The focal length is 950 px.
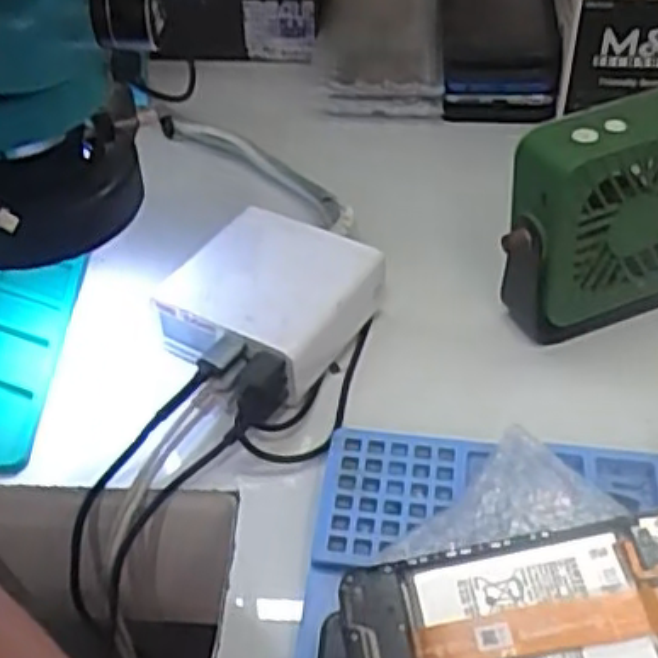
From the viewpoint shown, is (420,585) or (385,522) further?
(385,522)

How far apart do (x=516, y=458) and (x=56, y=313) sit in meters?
0.258

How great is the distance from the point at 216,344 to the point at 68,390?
0.193 meters

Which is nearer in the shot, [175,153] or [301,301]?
[301,301]

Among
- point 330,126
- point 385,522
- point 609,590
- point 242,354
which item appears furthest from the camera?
point 330,126

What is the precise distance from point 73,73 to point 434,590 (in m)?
0.229

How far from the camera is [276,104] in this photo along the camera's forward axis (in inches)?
26.39

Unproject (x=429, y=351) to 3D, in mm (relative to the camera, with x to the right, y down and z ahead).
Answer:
(52, 11, 494)

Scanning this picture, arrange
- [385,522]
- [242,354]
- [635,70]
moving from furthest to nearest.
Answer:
[635,70] → [242,354] → [385,522]

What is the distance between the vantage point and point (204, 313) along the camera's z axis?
1.483 feet

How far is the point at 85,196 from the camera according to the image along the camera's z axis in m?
0.397

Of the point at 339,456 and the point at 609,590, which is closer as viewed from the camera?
the point at 609,590

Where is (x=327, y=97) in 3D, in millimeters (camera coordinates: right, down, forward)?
(-1, -157, 640)

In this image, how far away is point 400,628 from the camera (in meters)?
0.351

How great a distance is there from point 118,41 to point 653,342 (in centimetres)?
31.3

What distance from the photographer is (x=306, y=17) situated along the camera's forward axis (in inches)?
26.93

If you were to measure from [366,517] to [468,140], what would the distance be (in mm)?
325

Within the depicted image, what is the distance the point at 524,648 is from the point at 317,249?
22.7 centimetres

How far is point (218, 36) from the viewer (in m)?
0.717

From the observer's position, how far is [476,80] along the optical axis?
2.054 feet

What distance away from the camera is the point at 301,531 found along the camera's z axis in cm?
40.2

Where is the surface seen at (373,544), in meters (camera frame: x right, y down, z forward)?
(0.018, 0.087, 0.391)

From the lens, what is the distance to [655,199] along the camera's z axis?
44.8 cm
